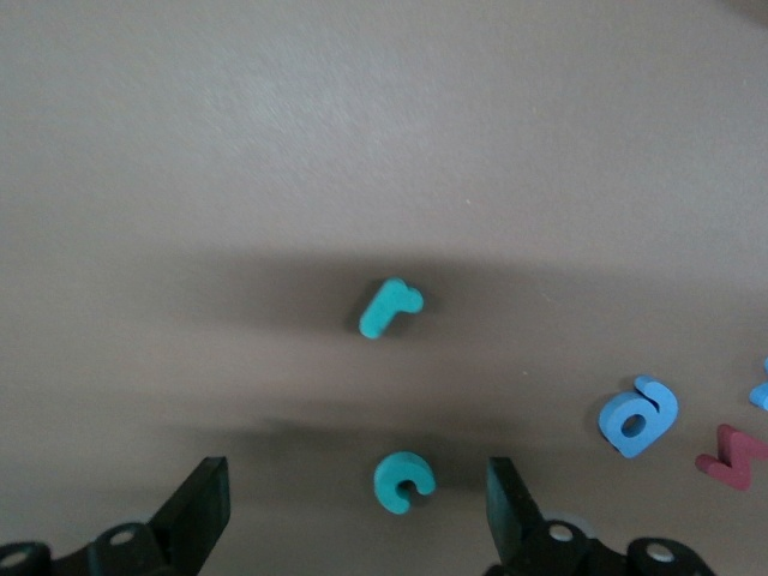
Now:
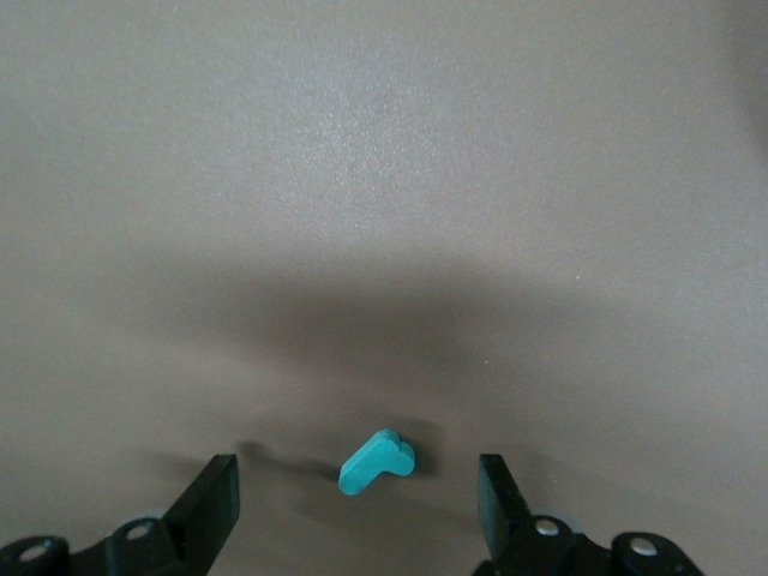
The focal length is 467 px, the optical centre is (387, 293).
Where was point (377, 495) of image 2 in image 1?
[396, 338]
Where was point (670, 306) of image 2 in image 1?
[618, 120]
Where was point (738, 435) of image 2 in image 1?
[697, 226]
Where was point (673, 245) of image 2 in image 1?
[611, 64]
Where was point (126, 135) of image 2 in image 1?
[115, 54]
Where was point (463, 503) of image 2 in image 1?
[472, 332]
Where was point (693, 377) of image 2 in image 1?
[649, 181]
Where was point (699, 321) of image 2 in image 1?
[645, 129]
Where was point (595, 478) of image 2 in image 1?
[582, 288]
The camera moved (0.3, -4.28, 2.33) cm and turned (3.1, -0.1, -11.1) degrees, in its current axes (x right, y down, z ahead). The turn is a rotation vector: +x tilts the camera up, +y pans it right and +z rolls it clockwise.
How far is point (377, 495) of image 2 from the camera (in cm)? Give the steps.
In image 1: (396, 338)
Lens distortion: small
Corrected for the turn = (396, 338) rotated by (-3.1, 0.1, 11.1) degrees = (386, 364)
Parallax in y = 364 - 495 = -131 px
Pixels from centre = 364 - 293 = 71 px
Depth = (focal length * move down - pixels from centre * move ahead) / parallax = (467 * (-4.28) - 71 * 2.33) / (-131) = (-1998.76 - 165.43) / (-131) = -2164.19 / (-131) = 16.5 cm
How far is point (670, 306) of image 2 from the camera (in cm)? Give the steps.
In image 1: (618, 120)
Lens distortion: small
Corrected for the turn = (618, 120) rotated by (-3.1, 0.1, 11.1) degrees = (642, 195)
Parallax in y = 195 - 306 = -111 px
Pixels from centre = 195 - 293 = -98 px
Depth = (focal length * move down - pixels from centre * move ahead) / parallax = (467 * (-4.28) - (-98) * 2.33) / (-111) = (-1998.76 - (-228.34)) / (-111) = -1770.42 / (-111) = 15.9 cm
